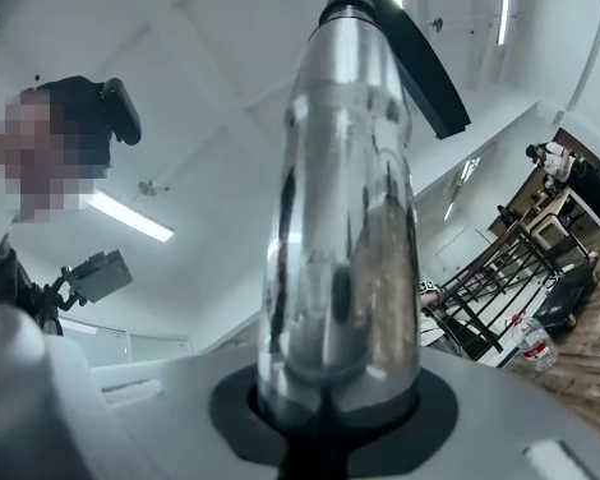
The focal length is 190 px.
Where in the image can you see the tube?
[342,262]

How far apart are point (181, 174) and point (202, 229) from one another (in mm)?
947

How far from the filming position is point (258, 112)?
2298 mm

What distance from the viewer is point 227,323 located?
8.658ft

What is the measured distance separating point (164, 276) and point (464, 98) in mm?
6283

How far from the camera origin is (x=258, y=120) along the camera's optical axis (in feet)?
7.747

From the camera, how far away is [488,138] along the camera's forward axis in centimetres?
199.2

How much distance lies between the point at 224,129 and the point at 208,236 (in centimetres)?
169.9

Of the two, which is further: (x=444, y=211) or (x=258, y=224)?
(x=444, y=211)

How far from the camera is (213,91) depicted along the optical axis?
1.912 metres

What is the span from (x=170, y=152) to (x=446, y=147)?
3884mm

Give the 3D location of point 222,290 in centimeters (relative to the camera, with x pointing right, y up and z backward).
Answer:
(-121.2, -77.1, -294.1)

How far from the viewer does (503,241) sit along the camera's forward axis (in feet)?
4.845

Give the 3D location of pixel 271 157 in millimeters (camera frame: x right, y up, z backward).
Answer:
(-458, 1227, -2801)

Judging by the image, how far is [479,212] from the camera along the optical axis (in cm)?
448.2

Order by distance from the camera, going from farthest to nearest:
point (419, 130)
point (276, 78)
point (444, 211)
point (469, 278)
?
point (444, 211) > point (419, 130) > point (276, 78) > point (469, 278)

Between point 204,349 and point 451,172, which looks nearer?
point 451,172

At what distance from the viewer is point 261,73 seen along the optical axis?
196.4 centimetres
